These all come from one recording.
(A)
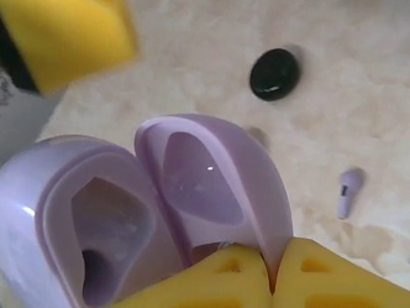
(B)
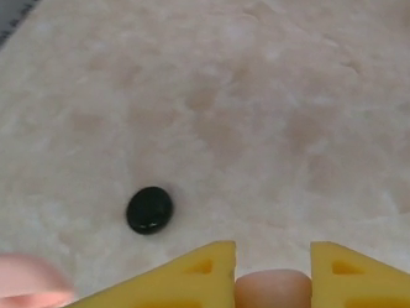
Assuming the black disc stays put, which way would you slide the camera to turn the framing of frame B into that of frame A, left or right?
Left.
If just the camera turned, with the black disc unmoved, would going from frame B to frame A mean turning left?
Yes.
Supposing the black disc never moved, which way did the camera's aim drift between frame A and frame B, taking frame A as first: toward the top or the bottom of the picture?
The top.
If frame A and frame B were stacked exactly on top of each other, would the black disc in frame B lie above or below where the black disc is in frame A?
Below.
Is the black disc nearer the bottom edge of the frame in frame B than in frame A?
Yes.
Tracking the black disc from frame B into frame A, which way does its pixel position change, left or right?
Right.
